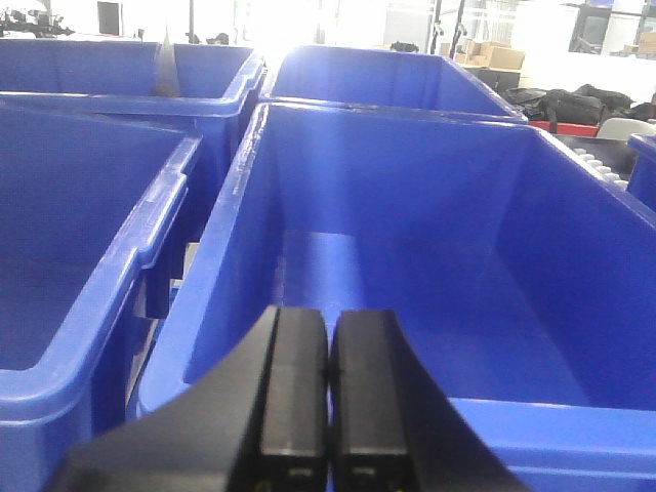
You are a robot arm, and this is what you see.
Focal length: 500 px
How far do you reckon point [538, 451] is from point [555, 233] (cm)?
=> 38.3 cm.
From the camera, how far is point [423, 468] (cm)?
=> 6.5 cm.
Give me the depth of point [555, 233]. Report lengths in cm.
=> 54.2 cm.
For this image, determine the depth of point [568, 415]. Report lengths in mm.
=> 221 mm.
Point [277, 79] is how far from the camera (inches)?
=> 29.5 in.
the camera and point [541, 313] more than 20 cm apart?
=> Yes.
